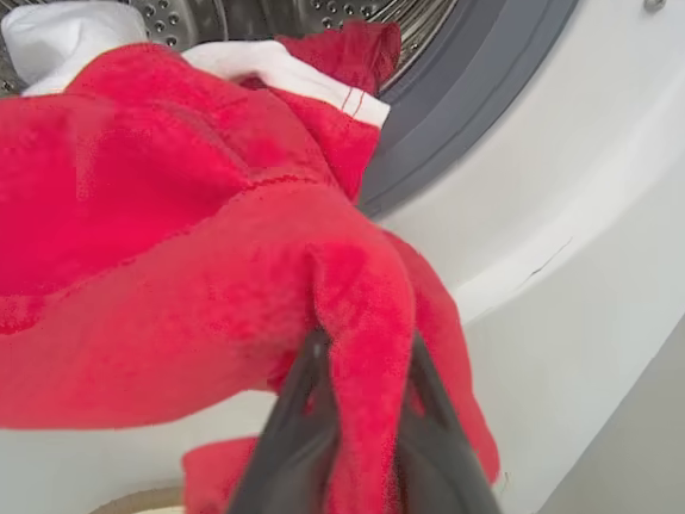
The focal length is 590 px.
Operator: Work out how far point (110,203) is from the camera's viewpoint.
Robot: 14.9 centimeters
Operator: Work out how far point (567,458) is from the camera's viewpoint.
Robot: 43.0 centimeters
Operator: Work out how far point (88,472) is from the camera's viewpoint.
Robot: 35.0 centimeters
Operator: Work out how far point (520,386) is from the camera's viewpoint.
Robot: 35.1 centimeters
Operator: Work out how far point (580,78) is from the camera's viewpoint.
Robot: 23.1 centimeters
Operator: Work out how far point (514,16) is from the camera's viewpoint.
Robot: 21.3 centimeters
